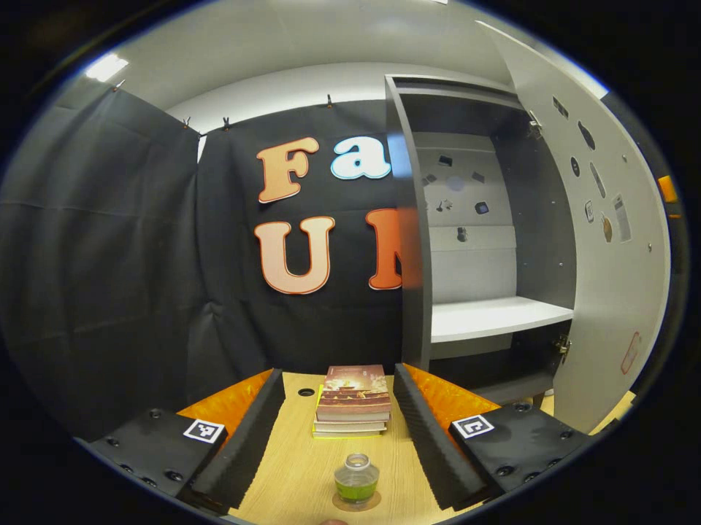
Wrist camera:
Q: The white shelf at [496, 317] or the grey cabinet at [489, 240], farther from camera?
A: grey cabinet
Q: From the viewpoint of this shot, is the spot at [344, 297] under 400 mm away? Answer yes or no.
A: no
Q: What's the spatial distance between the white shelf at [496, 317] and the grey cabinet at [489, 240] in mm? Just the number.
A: 316
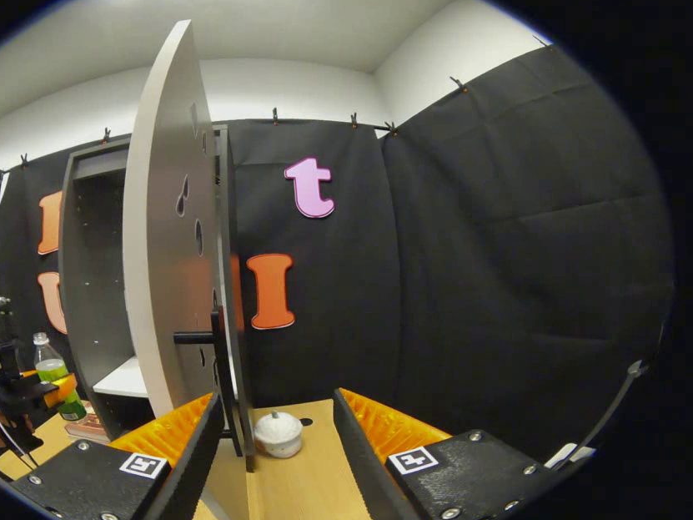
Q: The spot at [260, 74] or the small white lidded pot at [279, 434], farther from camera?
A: spot at [260, 74]
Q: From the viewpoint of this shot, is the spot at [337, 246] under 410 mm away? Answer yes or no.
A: no
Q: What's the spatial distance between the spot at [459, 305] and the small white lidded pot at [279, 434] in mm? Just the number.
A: 716
